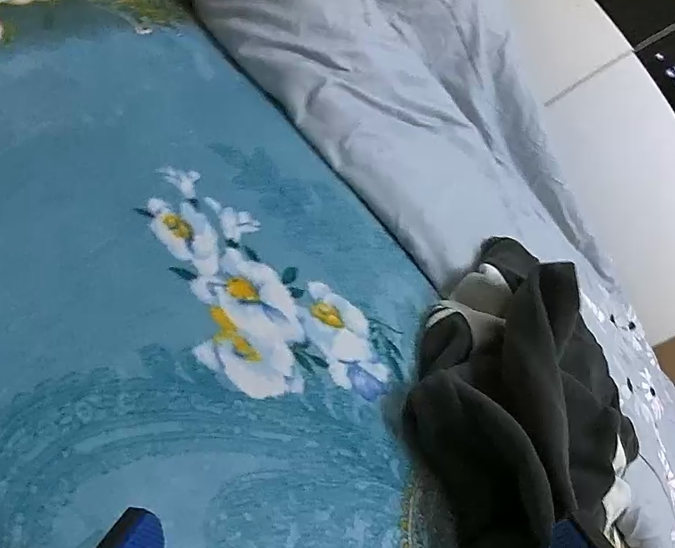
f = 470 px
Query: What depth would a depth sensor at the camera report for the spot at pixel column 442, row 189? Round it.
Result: Around 55 cm.
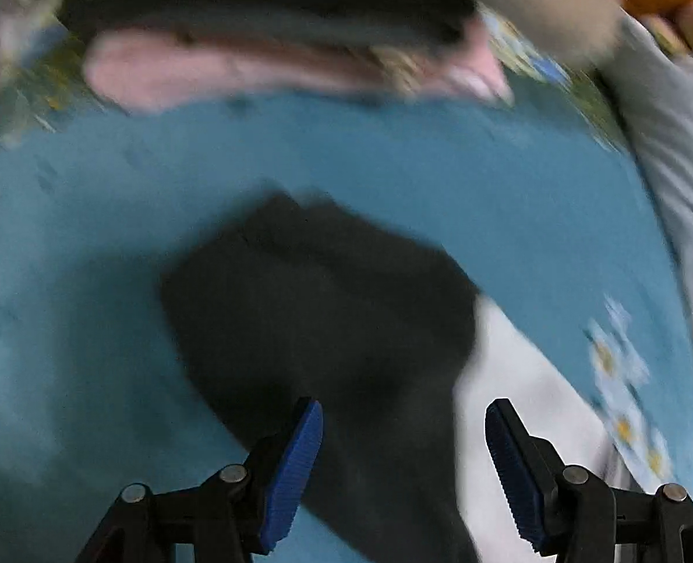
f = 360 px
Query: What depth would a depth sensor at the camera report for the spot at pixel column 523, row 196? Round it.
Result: Around 24 cm.
